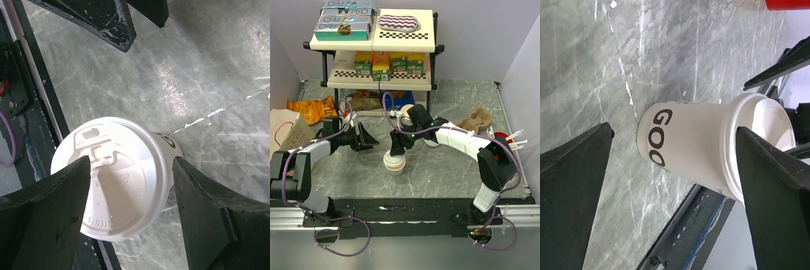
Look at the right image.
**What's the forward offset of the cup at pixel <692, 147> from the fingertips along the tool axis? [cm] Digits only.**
3.3

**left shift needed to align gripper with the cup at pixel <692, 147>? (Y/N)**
N

